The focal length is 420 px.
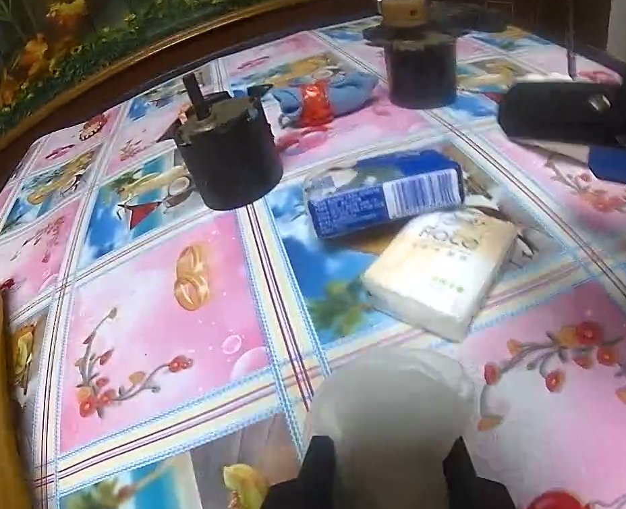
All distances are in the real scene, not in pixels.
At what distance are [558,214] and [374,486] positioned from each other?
179mm

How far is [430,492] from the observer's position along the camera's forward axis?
94 millimetres

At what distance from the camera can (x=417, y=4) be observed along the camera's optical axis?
0.274 metres

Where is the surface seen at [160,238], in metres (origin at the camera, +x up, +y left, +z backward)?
(0.014, 0.104, -0.269)

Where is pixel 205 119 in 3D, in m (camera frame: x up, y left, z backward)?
(0.083, 0.066, -0.237)

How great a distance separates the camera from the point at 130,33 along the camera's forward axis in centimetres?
111.7

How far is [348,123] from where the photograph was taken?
1.048 feet

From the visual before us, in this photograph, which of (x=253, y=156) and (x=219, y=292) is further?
(x=253, y=156)

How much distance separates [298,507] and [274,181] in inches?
8.63

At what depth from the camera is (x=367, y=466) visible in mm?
102

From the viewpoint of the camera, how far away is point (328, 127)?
320 millimetres

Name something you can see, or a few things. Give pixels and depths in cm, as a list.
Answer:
- patterned tablecloth (152,323): 21.3 cm

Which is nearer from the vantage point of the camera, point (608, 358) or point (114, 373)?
point (608, 358)

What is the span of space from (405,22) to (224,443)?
305 millimetres

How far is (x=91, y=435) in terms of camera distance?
17.2 centimetres

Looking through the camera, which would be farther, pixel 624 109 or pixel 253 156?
pixel 253 156

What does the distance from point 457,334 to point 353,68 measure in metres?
0.355

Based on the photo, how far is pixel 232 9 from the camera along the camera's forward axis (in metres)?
1.152
